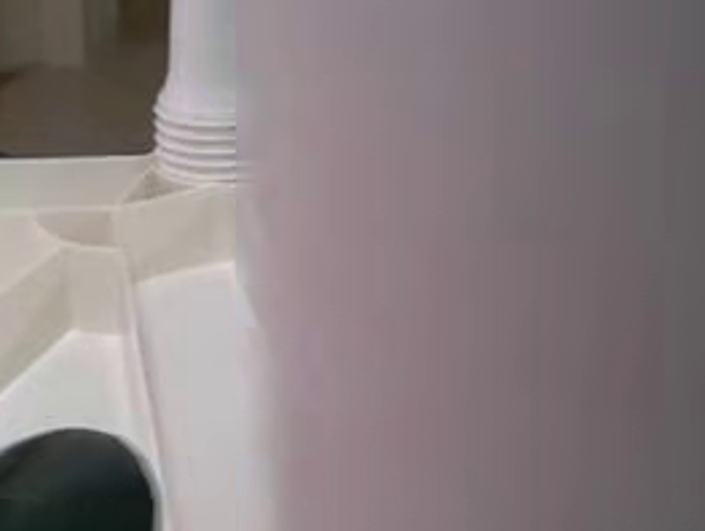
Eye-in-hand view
i need the depth for the surface at (703, 272)
I need it in millimetres. Just the number.
Answer: 118
What depth does the camera see the surface at (116, 467) at in millimetres? Just the number.
Answer: 105
Distance from the surface at (116, 467) to the surface at (703, 272) in millimetres? Just the number.
Answer: 65
what is distance of the surface at (660, 250) to the camera
I need it in millimetres. Just the number.
Answer: 120
What depth would a depth sensor at the camera report for the surface at (596, 172) in millimetres? Just the number.
Answer: 124
what depth is the surface at (612, 108) at
I need it in millimetres. Just the number.
Answer: 123
